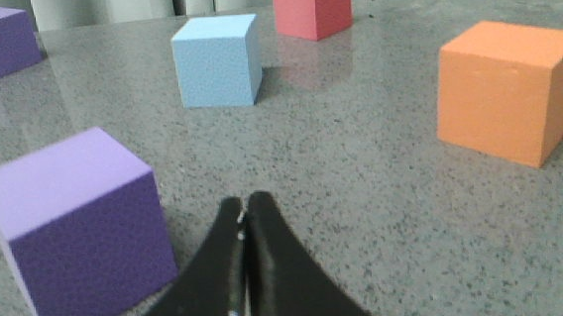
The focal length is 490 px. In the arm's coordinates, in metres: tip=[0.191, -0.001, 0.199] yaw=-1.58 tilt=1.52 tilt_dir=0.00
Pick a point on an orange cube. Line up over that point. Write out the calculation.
Orange cube: at (504, 89)
Going straight down, the gripper lands: below the picture
Gap right in the picture: about 0.134 m
Gap up in the picture: about 0.158 m
Picture right, in the arm's axes = (cos(yaw), sin(yaw)) = (cos(-1.58), sin(-1.58)) = (-0.009, -1.000)
Picture up, in the arm's axes = (-sin(yaw), cos(yaw)) = (1.000, -0.009)
Move = gap right * picture right + gap up * picture up = 0.134 * (-0.009, -1.000) + 0.158 * (1.000, -0.009) = (0.157, -0.135) m
Target = tip + move = (0.191, -0.001) + (0.157, -0.135) = (0.348, -0.136) m
Length of the move = sqrt(0.157^2 + (-0.135)^2) = 0.207 m
Lined up before moving (within 0.02 m)? 0.207 >= 0.02, so no
